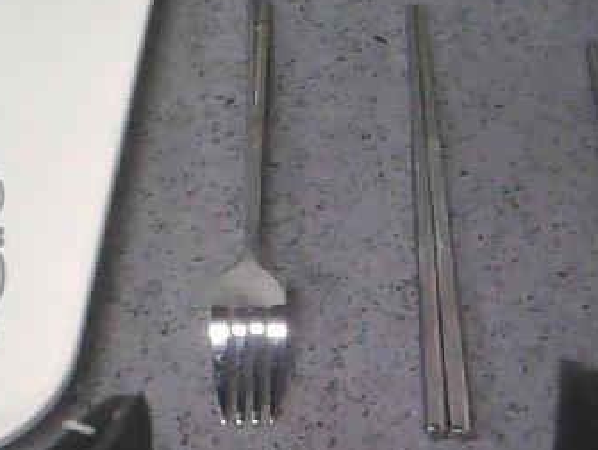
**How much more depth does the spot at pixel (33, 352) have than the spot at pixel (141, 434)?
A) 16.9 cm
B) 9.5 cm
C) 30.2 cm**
A

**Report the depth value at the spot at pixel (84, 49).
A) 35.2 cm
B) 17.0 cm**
A

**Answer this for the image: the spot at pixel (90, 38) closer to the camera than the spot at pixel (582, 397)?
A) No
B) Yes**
A

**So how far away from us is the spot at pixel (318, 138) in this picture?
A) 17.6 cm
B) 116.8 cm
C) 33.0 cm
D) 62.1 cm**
C

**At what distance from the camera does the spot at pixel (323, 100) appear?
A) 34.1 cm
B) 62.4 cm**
A

